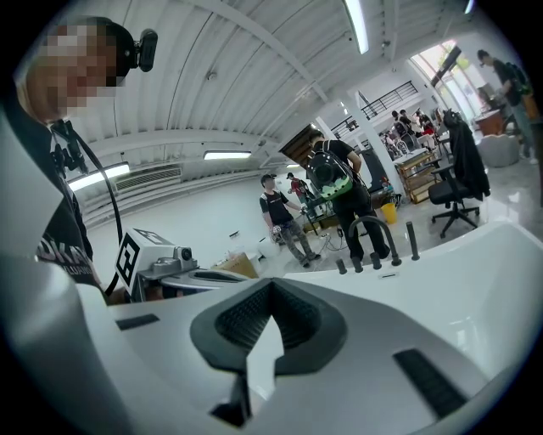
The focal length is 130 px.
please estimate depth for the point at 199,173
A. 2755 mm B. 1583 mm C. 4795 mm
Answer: A
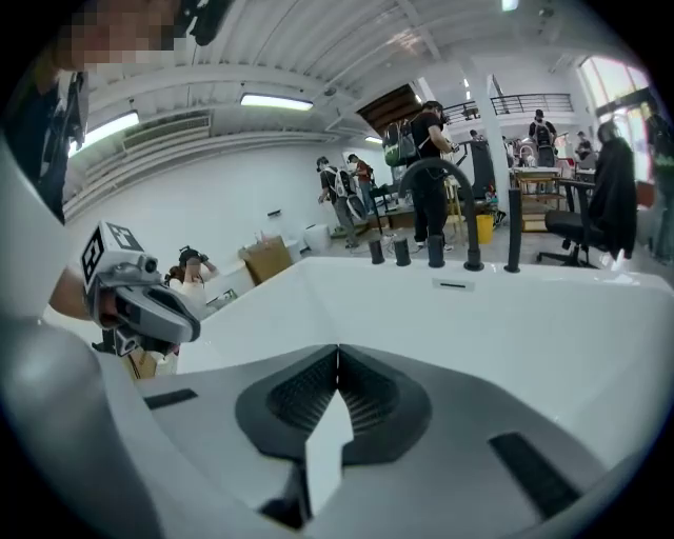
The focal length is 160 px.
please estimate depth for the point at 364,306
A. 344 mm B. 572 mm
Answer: B
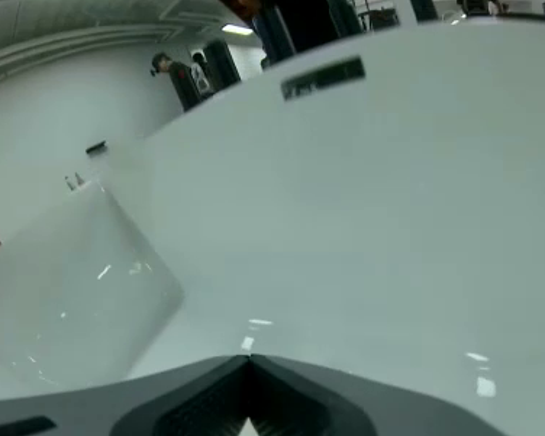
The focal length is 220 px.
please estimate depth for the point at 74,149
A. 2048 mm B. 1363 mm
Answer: A
